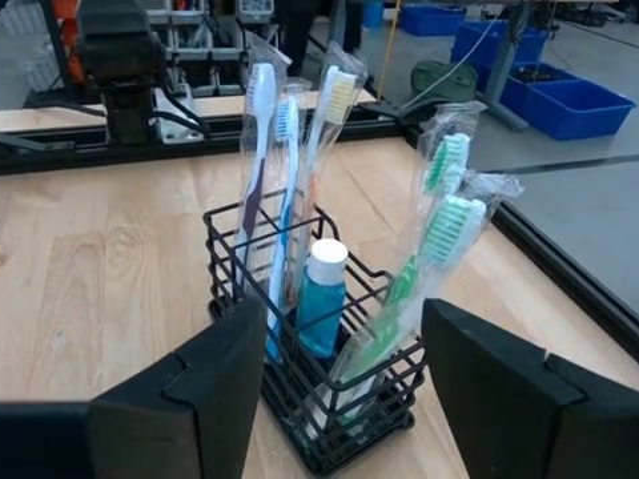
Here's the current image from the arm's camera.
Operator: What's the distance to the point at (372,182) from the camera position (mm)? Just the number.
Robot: 520
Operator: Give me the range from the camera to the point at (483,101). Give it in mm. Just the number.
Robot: 2937
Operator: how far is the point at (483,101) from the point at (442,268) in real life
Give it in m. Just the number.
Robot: 3.115
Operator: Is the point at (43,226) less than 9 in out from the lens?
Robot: no
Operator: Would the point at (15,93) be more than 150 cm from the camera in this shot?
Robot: yes
